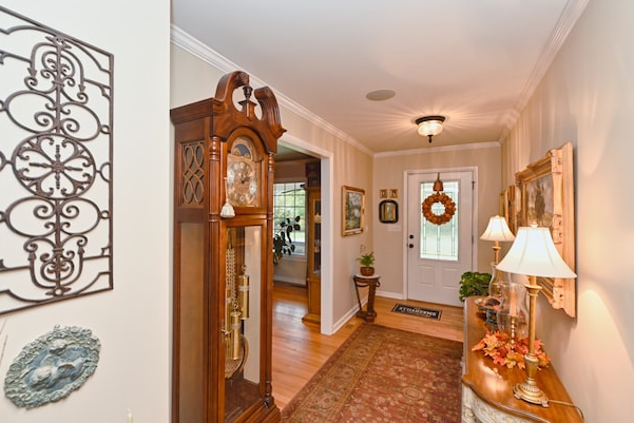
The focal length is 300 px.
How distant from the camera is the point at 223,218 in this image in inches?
58.3

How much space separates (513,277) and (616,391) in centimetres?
213

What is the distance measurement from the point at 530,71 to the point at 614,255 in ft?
5.31

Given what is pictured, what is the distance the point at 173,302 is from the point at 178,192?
24.1 inches

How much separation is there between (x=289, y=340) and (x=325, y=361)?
630 millimetres

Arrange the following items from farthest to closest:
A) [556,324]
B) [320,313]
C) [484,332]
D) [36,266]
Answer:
1. [320,313]
2. [484,332]
3. [556,324]
4. [36,266]

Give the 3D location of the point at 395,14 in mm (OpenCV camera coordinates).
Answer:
(404, -1025, 1561)

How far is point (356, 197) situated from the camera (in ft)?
14.3

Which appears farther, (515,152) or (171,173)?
(515,152)

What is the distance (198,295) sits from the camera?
1.53m

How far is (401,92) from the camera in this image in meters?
2.56

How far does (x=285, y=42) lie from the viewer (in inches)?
71.4

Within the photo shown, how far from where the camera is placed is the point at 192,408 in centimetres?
157

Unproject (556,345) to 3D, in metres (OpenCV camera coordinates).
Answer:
(1.33, 0.75, 1.70)

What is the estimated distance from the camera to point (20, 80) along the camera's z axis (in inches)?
31.3

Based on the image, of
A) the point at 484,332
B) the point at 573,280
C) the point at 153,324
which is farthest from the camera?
the point at 484,332

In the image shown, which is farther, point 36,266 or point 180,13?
point 180,13

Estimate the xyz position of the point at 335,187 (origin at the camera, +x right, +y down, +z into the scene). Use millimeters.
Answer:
(236, -305, 3762)

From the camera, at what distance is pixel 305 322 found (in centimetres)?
400

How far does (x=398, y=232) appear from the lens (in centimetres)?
505

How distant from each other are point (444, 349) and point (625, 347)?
2.42 m

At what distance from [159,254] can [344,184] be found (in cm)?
307
